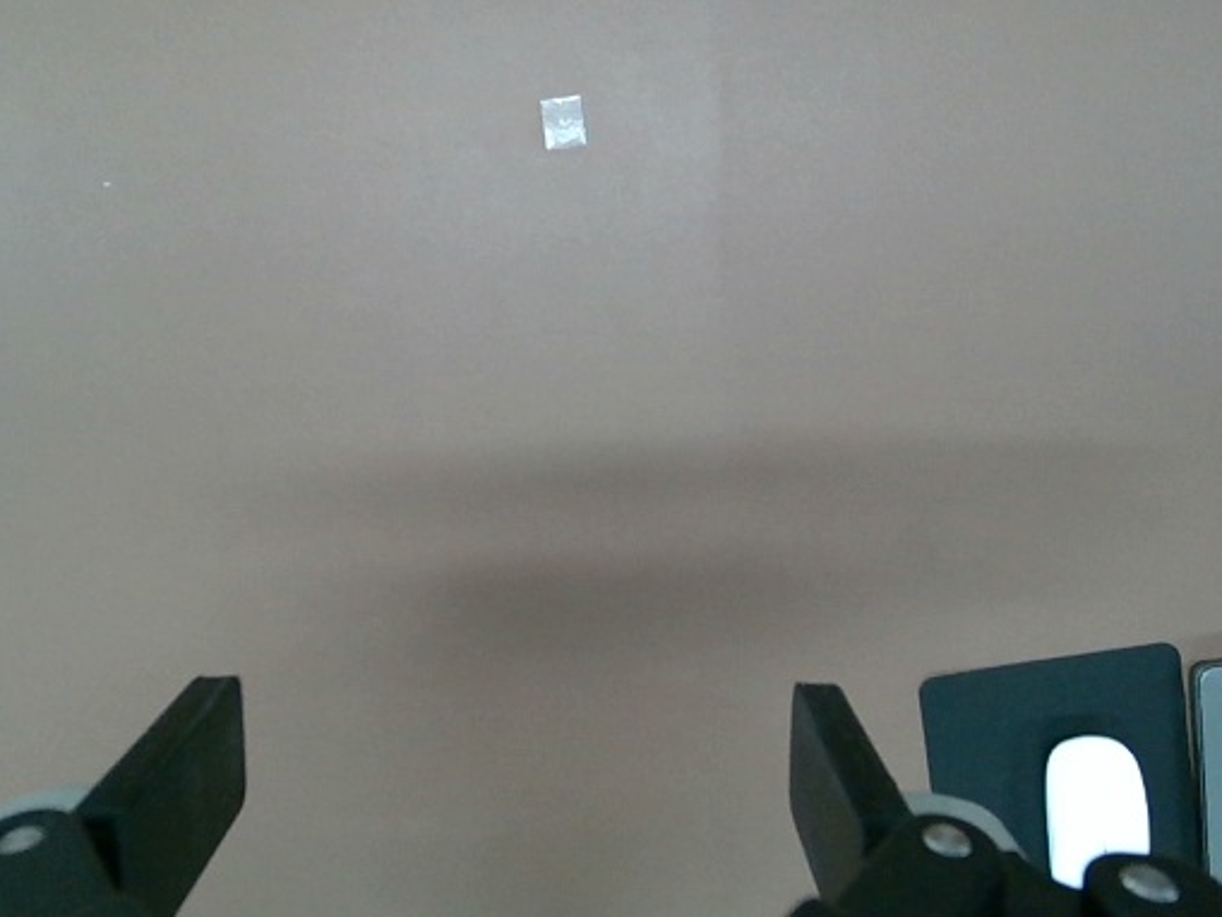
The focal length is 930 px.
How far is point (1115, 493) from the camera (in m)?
0.563
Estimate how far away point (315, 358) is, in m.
0.568
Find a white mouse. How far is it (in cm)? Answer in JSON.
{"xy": [1095, 795], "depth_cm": 56.3}
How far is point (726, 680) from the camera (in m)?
0.579
